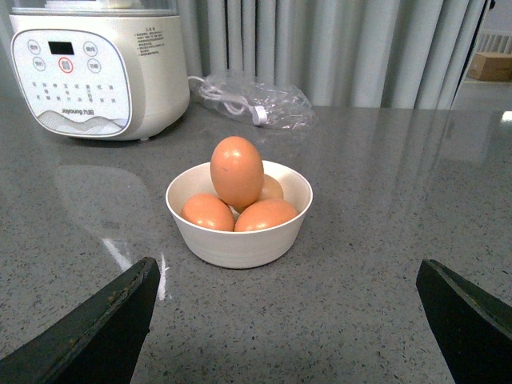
left or right the white bowl at pixel 232,243: left
